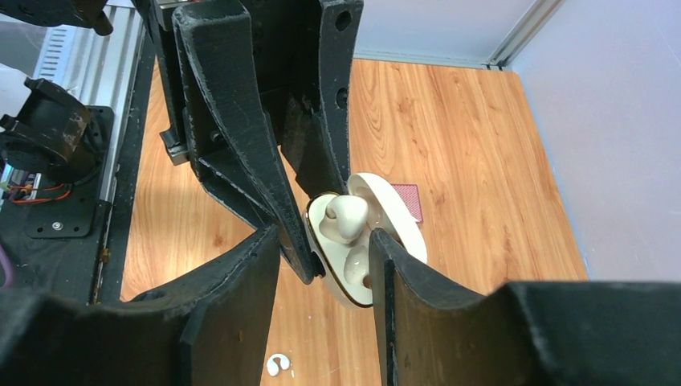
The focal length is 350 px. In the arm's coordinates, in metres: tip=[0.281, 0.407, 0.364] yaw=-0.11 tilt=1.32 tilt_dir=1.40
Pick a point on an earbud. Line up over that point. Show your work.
Earbud: at (344, 221)
Going straight down, the gripper lands at: (323, 232)
Offset right in the picture ≈ 0.007 m
Offset up in the picture ≈ 0.002 m
Picture right, in the arm's axes = (cos(yaw), sin(yaw)) = (cos(-0.11), sin(-0.11)) = (0.994, -0.110)
Picture up, in the arm's axes = (-sin(yaw), cos(yaw)) = (0.110, 0.994)
Move = offset right × picture right + offset up × picture up = 0.007 × (0.994, -0.110) + 0.002 × (0.110, 0.994) = (0.007, 0.001) m
Goal = tip + move = (0.281, 0.407) + (0.007, 0.001) = (0.288, 0.408) m
Length of the move = √(0.007² + 0.001²) = 0.007 m
Lined up before moving (within 0.02 m)? 0.007 < 0.02, so yes
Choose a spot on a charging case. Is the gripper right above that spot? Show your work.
Charging case: at (391, 217)
Going straight down, the gripper lands at: (323, 232)
Offset right in the picture ≈ 0.024 m
Offset up in the picture ≈ 0.002 m
Picture right, in the arm's axes = (cos(yaw), sin(yaw)) = (cos(-0.11), sin(-0.11)) = (0.994, -0.110)
Picture up, in the arm's axes = (-sin(yaw), cos(yaw)) = (0.110, 0.994)
Move = offset right × picture right + offset up × picture up = 0.024 × (0.994, -0.110) + 0.002 × (0.110, 0.994) = (0.024, -0.001) m
Goal = tip + move = (0.281, 0.407) + (0.024, -0.001) = (0.305, 0.406) m
Length of the move = √(0.024² + (-0.001)²) = 0.024 m
Lined up (within 0.02 m)? 0.024 ≥ 0.02, so no
